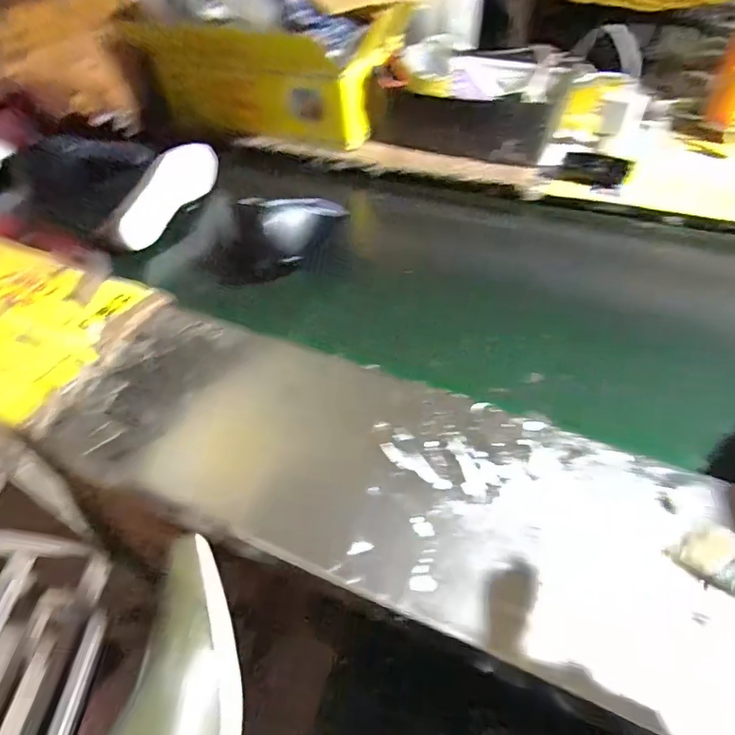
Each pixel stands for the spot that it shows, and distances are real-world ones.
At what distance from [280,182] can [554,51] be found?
1.780 feet

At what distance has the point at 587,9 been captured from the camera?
1.785 metres

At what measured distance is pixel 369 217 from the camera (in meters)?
0.842

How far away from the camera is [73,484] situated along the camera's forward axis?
0.517 m

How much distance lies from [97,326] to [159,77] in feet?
2.176

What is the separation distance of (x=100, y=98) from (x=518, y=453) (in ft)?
3.443

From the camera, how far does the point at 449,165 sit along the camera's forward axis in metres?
0.832

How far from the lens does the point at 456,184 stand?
82.6 cm

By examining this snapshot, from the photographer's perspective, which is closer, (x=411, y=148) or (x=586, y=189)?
(x=586, y=189)

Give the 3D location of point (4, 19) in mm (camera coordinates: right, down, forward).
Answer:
(-560, -536, 723)

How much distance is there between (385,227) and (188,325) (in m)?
0.408

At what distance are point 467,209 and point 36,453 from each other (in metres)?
0.713

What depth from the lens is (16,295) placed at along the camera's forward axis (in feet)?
2.053

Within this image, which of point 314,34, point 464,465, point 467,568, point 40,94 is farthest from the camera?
point 40,94

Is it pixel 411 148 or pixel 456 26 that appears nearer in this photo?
pixel 411 148

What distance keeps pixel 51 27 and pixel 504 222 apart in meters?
0.837

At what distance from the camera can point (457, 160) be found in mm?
831

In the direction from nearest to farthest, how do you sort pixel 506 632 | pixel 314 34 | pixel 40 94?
1. pixel 506 632
2. pixel 314 34
3. pixel 40 94

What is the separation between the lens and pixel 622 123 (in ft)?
2.557

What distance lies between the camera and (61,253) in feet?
2.317

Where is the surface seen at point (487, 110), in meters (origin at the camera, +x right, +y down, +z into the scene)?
(0.203, -0.436, 0.796)

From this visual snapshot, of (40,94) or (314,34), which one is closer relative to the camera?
(314,34)

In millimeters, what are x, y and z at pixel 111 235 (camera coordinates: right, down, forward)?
(-380, -196, 696)
